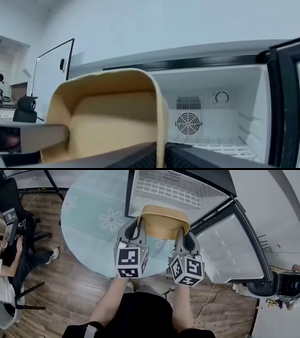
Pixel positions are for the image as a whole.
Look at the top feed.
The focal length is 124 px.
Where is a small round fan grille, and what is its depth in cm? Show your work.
Position in the image: (187, 123)
Edge pixels: (180, 116), (196, 131)
Span in the image = √((196 - 180)² + (131 - 116)²) = 22 px
Real span ≈ 8.2 cm
Depth = focal length × real span / span in the image = 124 × 8.2 / 22 = 46.2 cm
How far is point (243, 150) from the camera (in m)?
0.27
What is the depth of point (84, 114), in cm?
14.9
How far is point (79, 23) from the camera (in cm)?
133.8
